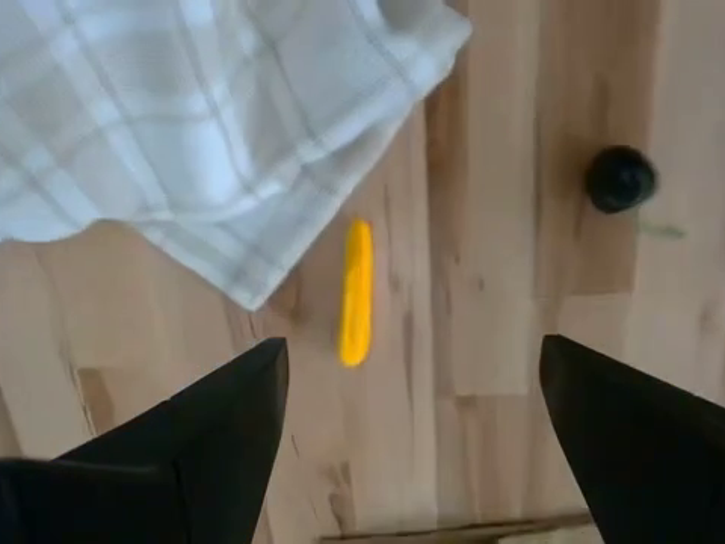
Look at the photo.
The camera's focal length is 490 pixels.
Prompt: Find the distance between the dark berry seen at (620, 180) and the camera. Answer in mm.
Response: 180 mm.

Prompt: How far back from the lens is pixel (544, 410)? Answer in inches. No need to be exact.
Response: 9 in.

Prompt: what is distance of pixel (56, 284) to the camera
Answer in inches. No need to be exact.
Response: 9 in.

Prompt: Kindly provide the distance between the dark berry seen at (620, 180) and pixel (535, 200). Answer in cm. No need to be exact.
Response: 3 cm.

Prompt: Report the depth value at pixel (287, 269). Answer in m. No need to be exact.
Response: 0.21 m.

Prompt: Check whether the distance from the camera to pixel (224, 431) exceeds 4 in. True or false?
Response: False.

